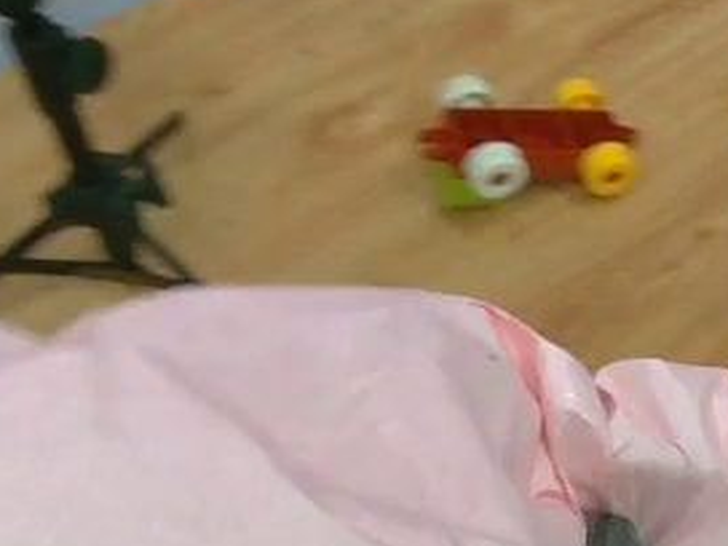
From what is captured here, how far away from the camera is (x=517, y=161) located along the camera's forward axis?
1.860 feet

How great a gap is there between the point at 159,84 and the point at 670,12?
11.74 inches

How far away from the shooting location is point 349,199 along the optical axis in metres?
0.624

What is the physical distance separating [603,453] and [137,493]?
5.4 cm

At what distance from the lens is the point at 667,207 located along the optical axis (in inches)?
23.79

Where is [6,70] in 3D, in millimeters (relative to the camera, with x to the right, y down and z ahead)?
(-190, -108, 700)

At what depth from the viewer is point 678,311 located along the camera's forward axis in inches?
22.16

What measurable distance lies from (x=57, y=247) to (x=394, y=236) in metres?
0.164

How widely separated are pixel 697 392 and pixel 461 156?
17.21 inches

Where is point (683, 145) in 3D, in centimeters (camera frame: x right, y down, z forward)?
(17.7, -7.1, 63.0)

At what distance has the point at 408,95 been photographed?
66.7 centimetres

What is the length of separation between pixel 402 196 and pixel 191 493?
508mm

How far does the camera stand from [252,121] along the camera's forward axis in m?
0.661

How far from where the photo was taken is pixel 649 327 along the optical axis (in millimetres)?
559

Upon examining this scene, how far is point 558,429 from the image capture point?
137 mm

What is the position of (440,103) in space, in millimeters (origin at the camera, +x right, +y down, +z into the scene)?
(45, -93, 661)

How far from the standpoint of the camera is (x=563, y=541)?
125 millimetres
